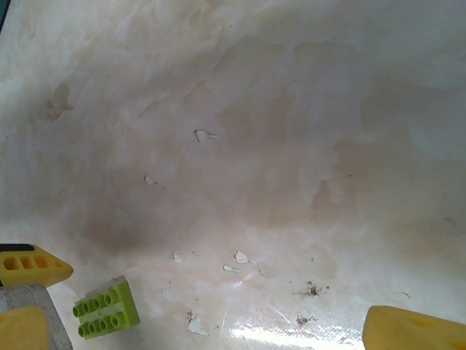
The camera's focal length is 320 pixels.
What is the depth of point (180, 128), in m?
0.196
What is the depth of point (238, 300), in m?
0.180
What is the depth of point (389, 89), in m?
0.129
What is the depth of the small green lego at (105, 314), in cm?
23.1
